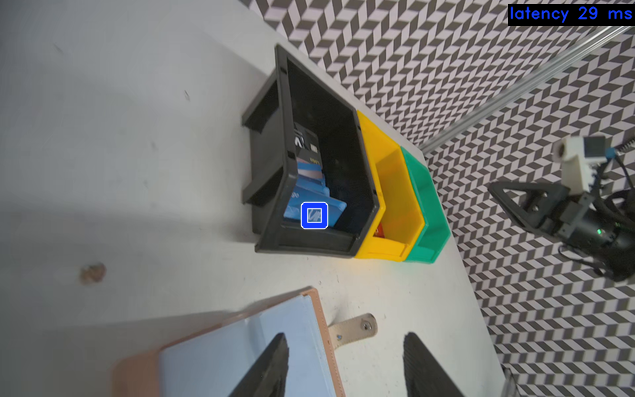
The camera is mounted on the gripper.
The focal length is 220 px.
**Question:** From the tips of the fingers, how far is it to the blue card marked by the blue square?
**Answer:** Roughly 149 millimeters

